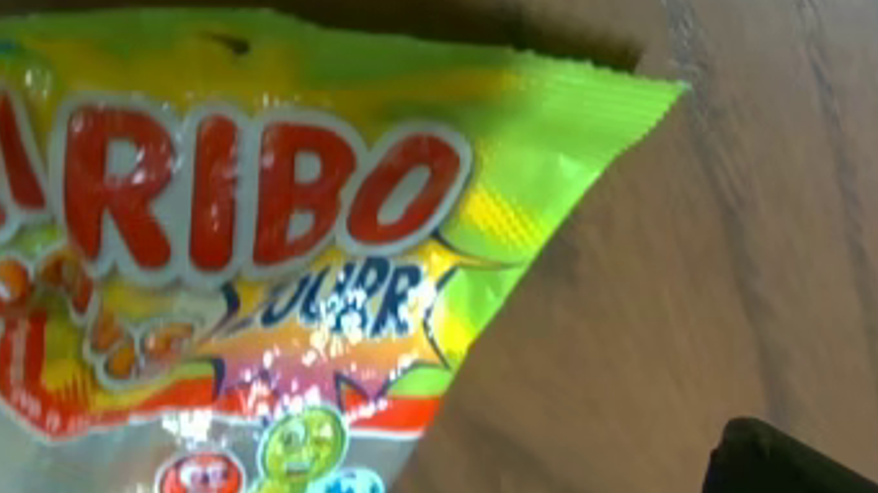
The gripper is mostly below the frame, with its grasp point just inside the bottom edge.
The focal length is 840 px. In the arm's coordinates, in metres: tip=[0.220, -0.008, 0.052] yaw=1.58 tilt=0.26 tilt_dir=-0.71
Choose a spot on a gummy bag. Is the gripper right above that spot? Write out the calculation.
Gummy bag: pixel (189, 218)
Where the gripper would land: (384, 219)
Gap right in the image ≈ -0.027 m
Gap up in the image ≈ 0.006 m
Image right, in the arm's axes = (cos(yaw), sin(yaw)) = (cos(1.58), sin(1.58)) = (-0.009, 1.000)
Image up, in the arm's axes = (-sin(yaw), cos(yaw)) = (-1.000, -0.009)
Move = gap right × image right + gap up × image up = -0.027 × (-0.009, 1.000) + 0.006 × (-1.000, -0.009) = (-0.006, -0.027) m
New position = tip + move = (0.220, -0.008) + (-0.006, -0.027) = (0.214, -0.035) m
Length of the move = √((-0.006)² + (-0.027)²) = 0.028 m
Lined up (within 0.02 m)? 0.028 ≥ 0.02, so no
